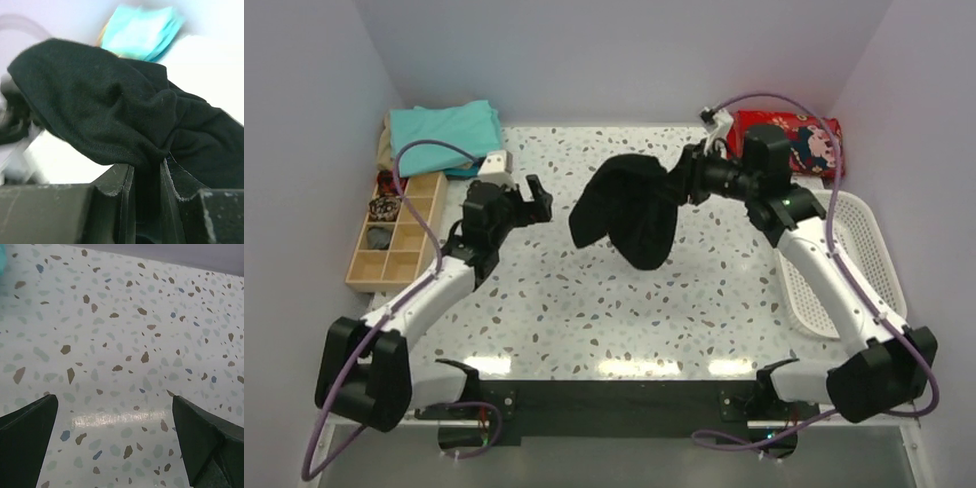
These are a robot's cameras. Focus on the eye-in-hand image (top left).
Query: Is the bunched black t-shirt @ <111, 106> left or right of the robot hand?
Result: left
